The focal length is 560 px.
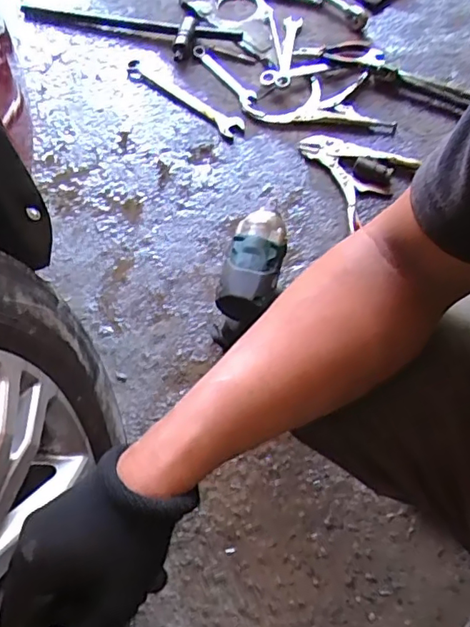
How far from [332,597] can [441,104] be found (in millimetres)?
773

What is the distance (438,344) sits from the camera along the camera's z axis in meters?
0.423

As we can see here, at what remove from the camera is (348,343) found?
14.41 inches

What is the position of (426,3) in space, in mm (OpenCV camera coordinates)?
(360, -582, 1053)

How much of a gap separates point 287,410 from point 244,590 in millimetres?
406

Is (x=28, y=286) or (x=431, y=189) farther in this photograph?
(x=28, y=286)

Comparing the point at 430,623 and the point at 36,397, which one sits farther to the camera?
the point at 430,623

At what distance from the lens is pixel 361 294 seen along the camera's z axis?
371mm

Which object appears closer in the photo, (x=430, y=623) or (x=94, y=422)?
(x=94, y=422)

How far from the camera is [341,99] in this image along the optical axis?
3.144ft

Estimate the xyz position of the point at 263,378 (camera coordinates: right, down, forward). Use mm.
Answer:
(18, 40, 355)

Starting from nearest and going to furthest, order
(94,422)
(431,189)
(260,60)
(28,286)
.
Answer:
(431,189) < (28,286) < (94,422) < (260,60)

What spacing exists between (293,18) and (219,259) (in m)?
0.511

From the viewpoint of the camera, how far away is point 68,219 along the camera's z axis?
0.899m

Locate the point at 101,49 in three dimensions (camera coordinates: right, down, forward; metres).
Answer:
(-0.250, -0.493, 1.028)

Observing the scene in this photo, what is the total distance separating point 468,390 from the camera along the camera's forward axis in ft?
1.334

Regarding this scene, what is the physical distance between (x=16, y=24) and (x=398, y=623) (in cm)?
115.2

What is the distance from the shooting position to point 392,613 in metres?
0.669

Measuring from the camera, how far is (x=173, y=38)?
102.3cm

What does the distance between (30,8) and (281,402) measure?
1.050 m

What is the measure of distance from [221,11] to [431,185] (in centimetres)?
88.3

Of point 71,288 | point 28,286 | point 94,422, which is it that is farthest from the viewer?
point 71,288

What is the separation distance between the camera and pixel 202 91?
98.9 cm
